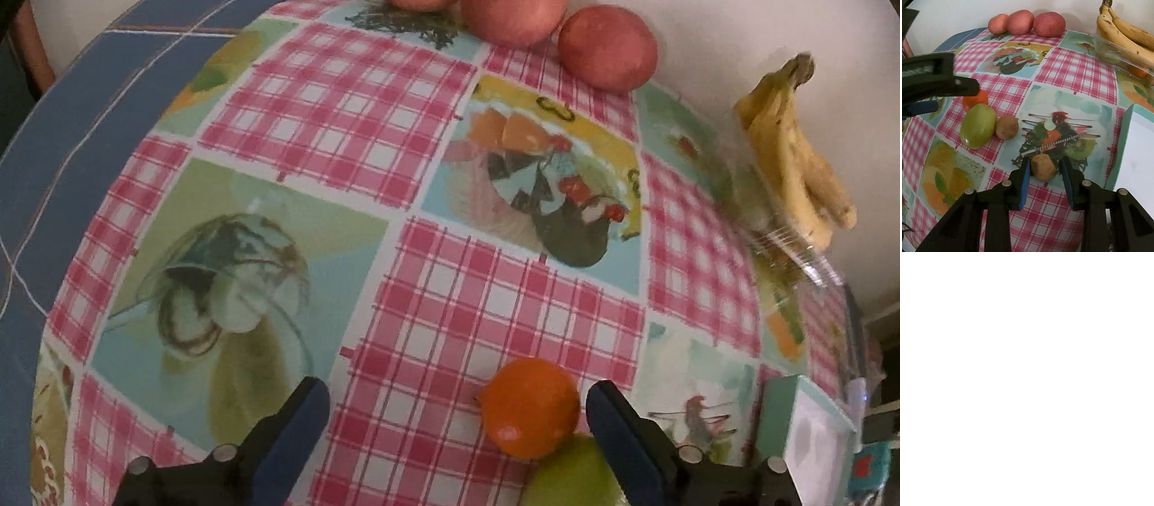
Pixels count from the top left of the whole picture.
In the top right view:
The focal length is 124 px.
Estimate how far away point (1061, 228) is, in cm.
9.9
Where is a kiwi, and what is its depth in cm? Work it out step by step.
Pixel: (1043, 167)
Endpoints: (1035, 155), (1049, 179)
Size in the image = √((1049 − 1035)² + (179 − 155)²) = 28 px
Real size ≈ 2.6 cm
Distance from the camera = focal length × real size ÷ size in the image = 124 × 2.6 ÷ 28 = 11.5 cm
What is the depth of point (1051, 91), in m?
0.165
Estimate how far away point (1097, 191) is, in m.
0.064
